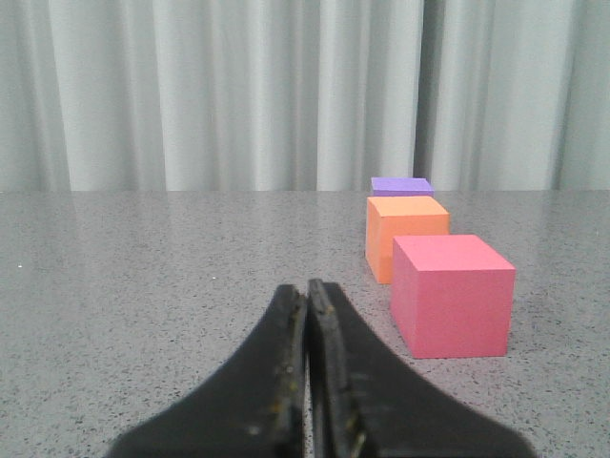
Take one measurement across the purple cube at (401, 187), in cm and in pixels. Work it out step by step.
Actual size ~ 6.2 cm
Edges: (372, 187), (432, 187)
Size in the image = 432 - 372 = 60 px
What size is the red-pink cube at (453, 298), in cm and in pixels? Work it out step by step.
Actual size ~ 8.3 cm
Edges: (453, 235), (453, 357)
Size in the image = 357 - 235 = 122 px
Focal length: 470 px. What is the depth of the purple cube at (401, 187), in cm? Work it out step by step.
Depth = focal length * actual size / size in the image = 470 * 6.2 / 60 = 48.6 cm
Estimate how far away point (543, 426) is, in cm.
24.2
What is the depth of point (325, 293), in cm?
10.6
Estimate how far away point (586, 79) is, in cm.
69.8
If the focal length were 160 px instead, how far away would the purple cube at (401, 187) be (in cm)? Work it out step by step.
Depth = focal length * actual size / size in the image = 160 * 6.2 / 60 = 16.5 cm
